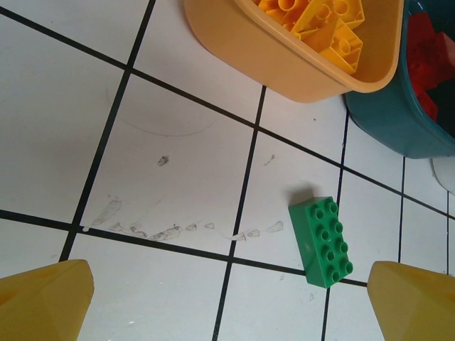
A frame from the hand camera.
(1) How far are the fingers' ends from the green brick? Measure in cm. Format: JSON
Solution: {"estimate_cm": 13.8}
